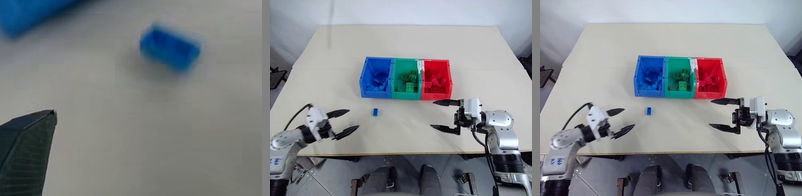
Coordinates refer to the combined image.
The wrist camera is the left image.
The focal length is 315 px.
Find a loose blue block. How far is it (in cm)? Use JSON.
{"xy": [171, 48], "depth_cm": 16.6}
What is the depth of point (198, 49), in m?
0.165
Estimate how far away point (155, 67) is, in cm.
16.3
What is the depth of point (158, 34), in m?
0.173
